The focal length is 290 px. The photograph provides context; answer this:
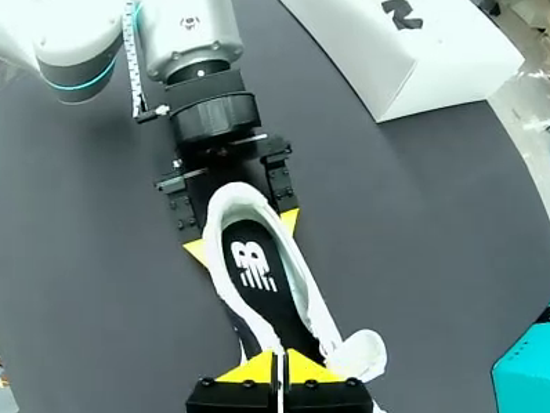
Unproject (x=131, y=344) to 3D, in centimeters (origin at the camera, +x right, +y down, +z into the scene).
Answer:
(-17.1, 15.7, 28.3)

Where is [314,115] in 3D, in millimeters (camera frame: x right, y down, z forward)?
(54, -129, 393)

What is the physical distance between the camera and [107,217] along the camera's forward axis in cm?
33.0

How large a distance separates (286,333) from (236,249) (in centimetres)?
9.8

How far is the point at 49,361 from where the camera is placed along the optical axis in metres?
0.261

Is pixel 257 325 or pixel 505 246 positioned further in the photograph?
pixel 505 246

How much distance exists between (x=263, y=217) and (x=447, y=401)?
349mm

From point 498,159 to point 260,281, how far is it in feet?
1.522

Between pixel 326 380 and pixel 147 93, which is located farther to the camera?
pixel 147 93

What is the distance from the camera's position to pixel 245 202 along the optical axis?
245 millimetres

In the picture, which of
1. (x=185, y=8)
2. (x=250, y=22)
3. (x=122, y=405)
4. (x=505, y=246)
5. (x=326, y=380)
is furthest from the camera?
(x=250, y=22)

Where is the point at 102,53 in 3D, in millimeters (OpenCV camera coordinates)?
(-169, -159, 223)

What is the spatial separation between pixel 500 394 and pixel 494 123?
0.483m

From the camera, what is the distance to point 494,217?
1.207 feet

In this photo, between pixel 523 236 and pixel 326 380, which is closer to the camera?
pixel 326 380

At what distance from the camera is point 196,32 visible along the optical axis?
8.40 inches

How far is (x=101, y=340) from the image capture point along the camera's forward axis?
11.05 inches

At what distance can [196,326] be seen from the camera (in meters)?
0.297

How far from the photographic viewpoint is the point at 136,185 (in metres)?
0.345

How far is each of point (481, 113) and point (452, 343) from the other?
1.379ft

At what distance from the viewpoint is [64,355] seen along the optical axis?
0.267 meters

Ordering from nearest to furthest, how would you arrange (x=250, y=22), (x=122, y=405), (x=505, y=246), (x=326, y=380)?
(x=326, y=380) < (x=122, y=405) < (x=505, y=246) < (x=250, y=22)

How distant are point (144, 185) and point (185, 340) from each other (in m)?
0.197
